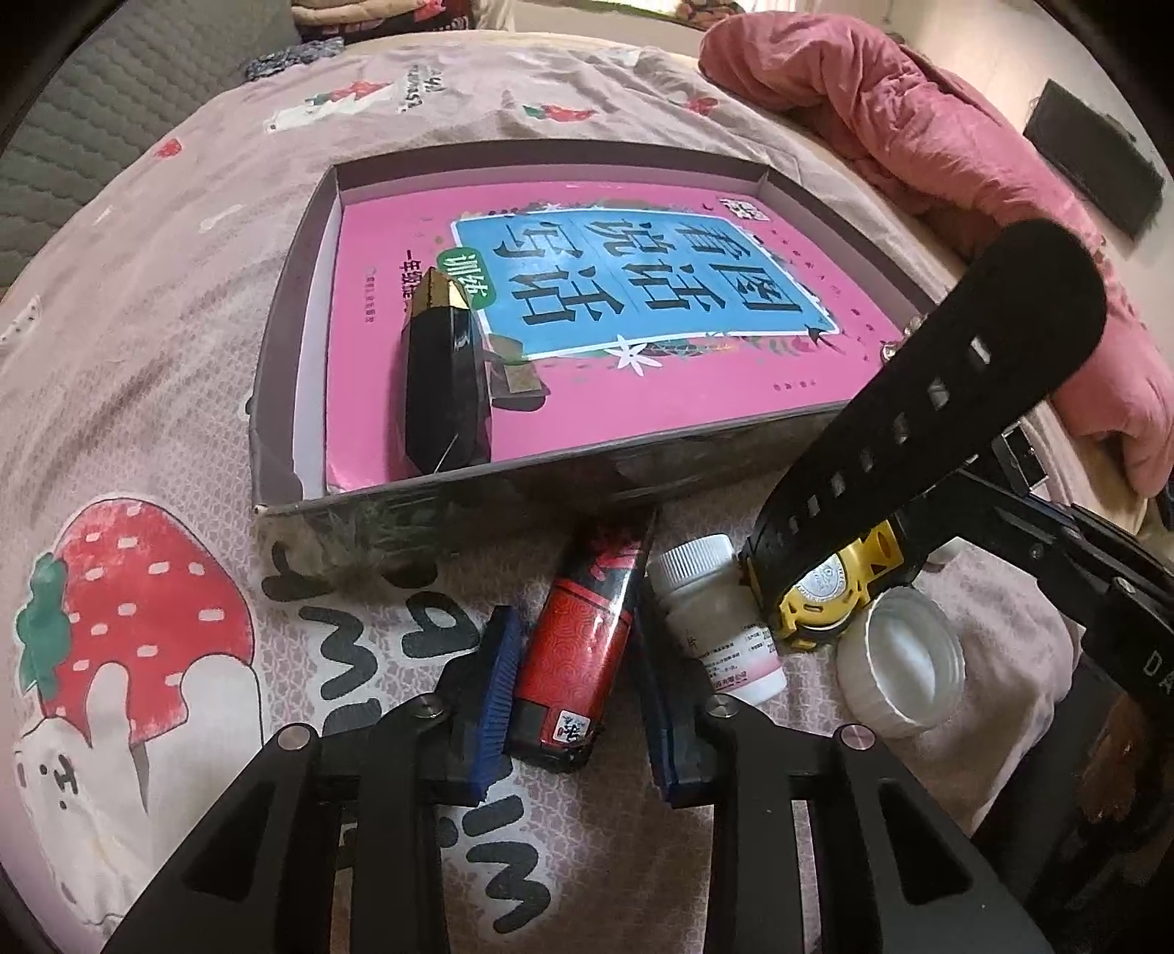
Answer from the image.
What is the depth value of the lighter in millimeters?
~107 millimeters.
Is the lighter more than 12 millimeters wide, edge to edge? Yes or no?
Yes.
